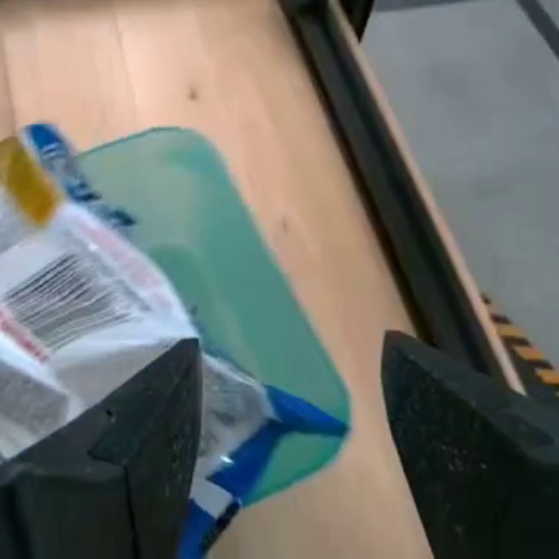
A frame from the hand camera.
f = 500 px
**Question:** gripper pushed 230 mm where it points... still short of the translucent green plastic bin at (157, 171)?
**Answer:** No.

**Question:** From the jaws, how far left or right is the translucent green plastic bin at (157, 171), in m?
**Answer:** 0.054 m to the left.

